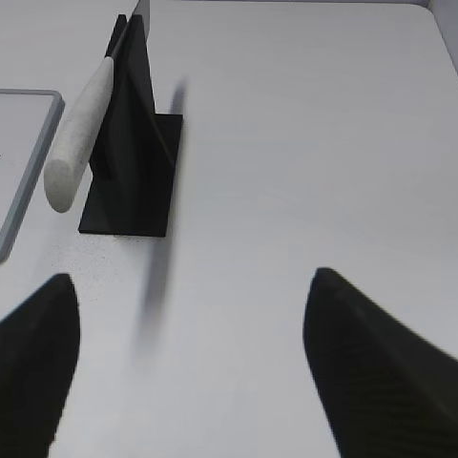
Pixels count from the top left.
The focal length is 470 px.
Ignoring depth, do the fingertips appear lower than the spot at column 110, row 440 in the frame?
no

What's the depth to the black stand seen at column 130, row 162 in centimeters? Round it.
39

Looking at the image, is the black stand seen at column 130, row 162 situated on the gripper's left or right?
left

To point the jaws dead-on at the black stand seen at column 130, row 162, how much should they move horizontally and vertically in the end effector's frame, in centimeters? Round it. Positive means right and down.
-5, 5

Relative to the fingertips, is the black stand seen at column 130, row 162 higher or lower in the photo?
higher

